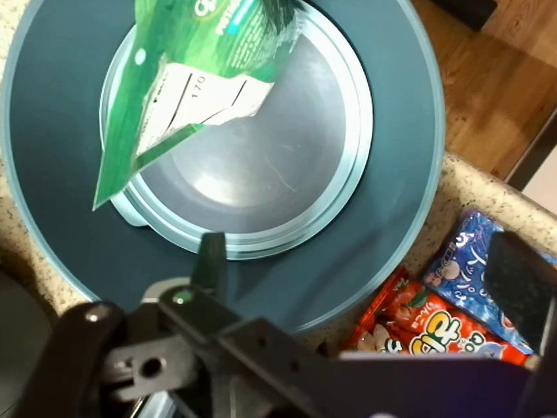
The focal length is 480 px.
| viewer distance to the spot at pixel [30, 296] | 437 mm |
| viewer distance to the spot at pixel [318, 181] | 410 mm |
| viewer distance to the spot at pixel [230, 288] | 397 mm |
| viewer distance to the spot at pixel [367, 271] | 337 mm |
